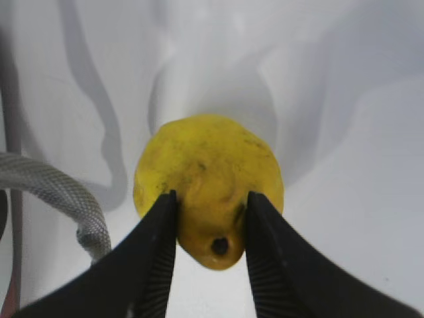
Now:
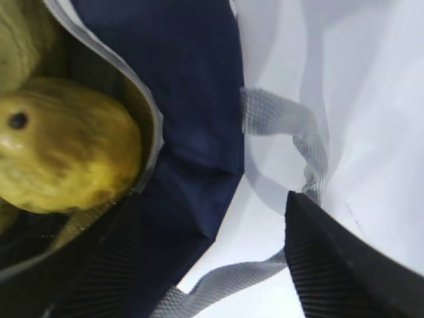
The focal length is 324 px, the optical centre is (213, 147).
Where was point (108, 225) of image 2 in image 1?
on the gripper
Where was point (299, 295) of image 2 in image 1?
on the gripper
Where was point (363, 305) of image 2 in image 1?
on the gripper
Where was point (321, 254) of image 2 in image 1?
on the gripper
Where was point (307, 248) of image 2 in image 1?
on the gripper
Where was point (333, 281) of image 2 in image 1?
on the gripper
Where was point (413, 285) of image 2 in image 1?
on the gripper
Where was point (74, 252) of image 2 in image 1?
on the gripper
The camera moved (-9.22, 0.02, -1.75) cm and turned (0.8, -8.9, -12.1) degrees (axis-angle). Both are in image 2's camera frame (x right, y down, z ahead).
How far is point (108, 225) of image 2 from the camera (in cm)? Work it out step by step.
In image 1: it moves with the camera, so can't triangulate
Depth ≈ 9.3 cm
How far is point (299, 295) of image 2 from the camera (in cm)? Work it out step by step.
In image 1: it moves with the camera, so can't triangulate
Depth ≈ 10.7 cm
